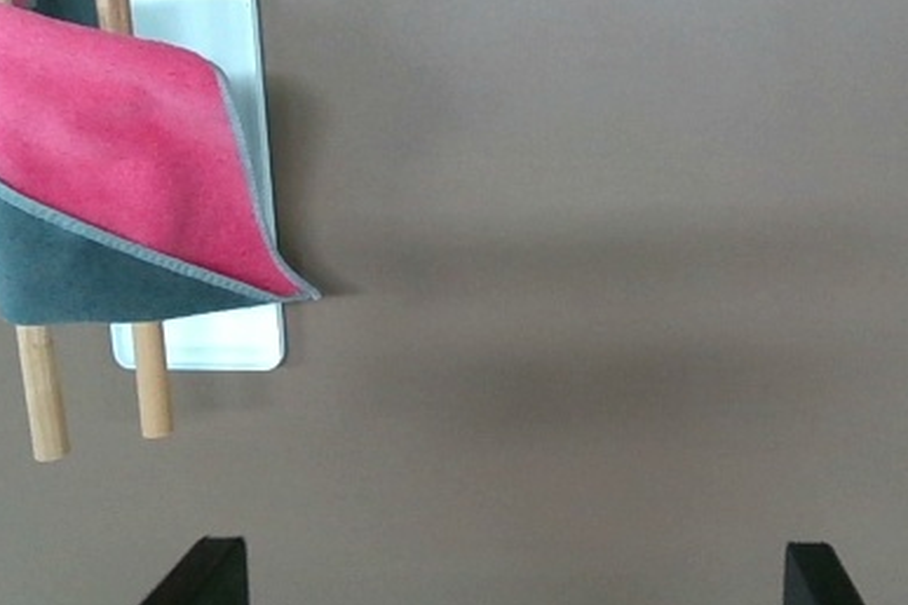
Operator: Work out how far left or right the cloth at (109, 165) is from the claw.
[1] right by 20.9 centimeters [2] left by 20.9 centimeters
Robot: [2] left by 20.9 centimeters
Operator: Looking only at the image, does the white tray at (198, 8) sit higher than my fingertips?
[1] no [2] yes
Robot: [2] yes
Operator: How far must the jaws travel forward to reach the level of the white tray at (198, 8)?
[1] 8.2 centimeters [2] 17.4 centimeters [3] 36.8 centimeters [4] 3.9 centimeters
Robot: [3] 36.8 centimeters
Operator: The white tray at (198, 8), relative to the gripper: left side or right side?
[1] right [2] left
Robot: [2] left
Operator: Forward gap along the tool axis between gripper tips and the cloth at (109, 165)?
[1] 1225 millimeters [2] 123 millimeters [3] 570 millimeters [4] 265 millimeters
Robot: [4] 265 millimeters
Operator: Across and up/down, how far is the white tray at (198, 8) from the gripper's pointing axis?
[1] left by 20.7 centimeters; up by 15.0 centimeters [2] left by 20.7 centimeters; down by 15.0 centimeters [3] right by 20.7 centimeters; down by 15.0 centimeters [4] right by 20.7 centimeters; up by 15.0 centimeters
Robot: [1] left by 20.7 centimeters; up by 15.0 centimeters
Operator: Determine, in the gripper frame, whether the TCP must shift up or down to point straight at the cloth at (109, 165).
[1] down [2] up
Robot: [2] up
